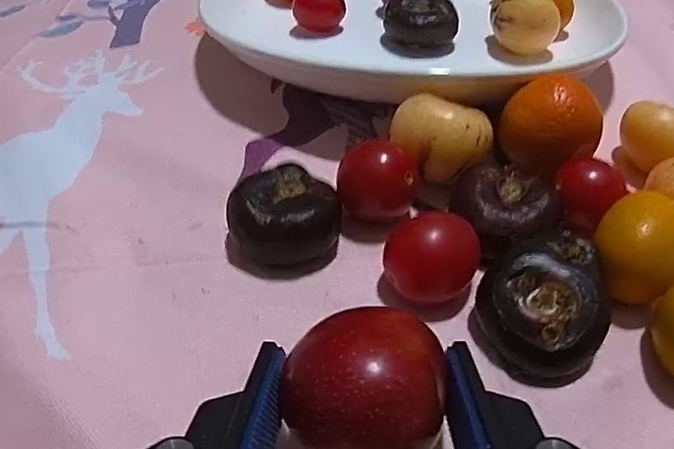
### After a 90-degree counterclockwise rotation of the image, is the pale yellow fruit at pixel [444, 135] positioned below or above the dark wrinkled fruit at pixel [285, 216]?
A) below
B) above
B)

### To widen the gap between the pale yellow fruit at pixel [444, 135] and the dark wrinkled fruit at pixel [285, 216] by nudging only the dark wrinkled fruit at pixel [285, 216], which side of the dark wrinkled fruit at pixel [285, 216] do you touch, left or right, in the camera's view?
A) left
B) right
B)

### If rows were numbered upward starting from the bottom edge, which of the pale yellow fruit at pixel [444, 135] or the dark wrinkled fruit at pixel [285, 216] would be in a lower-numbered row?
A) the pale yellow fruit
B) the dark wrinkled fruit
B)

